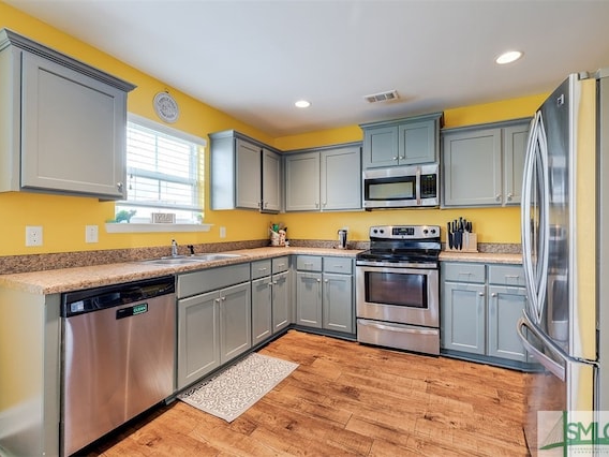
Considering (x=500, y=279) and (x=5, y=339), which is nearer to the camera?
(x=5, y=339)

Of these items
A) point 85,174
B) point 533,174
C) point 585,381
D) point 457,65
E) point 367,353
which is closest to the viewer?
point 585,381

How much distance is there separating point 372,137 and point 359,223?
3.48ft

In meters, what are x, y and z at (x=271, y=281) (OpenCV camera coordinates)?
(-0.34, 0.55, 3.12)

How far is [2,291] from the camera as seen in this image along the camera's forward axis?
1643 millimetres

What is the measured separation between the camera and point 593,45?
2167 mm

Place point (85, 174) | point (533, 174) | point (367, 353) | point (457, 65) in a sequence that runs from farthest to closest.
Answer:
point (367, 353)
point (457, 65)
point (85, 174)
point (533, 174)

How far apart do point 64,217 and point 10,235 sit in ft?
0.98

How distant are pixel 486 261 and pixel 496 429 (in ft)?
4.41

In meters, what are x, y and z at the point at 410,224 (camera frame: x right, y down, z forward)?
(1.24, -0.04, 3.51)

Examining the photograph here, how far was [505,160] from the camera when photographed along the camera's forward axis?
2898 mm

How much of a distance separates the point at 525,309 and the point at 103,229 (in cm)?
283

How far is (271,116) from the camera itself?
3535 millimetres

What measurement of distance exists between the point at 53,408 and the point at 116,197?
1.24 meters

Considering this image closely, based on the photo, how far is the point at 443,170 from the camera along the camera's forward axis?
10.3 feet

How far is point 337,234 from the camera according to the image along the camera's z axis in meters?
3.97

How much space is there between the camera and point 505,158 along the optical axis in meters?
2.90

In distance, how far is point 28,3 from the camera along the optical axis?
1765 millimetres

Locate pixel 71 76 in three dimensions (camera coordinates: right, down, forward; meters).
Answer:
(-1.39, -0.90, 1.78)

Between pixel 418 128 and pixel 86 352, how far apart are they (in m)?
3.30

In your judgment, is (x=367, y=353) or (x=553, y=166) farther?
(x=367, y=353)

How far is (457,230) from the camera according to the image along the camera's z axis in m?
3.25
